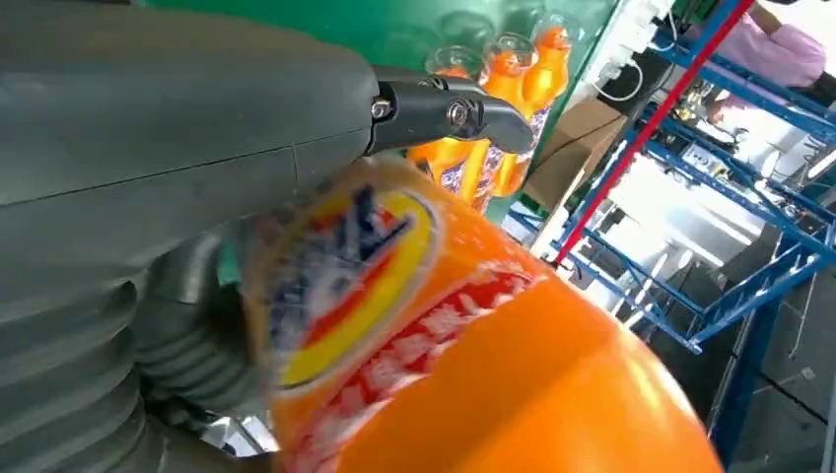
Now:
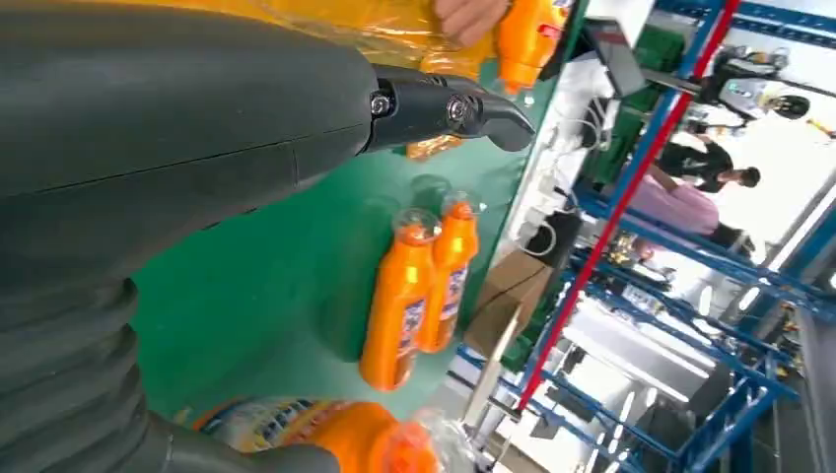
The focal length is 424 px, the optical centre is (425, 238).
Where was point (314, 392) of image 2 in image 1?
hidden
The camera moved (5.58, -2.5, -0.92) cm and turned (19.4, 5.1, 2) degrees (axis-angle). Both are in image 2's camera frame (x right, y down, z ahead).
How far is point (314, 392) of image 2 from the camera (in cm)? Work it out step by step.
Same point in image 1: hidden, so can't triangulate
Depth by eye: about 57.7 cm
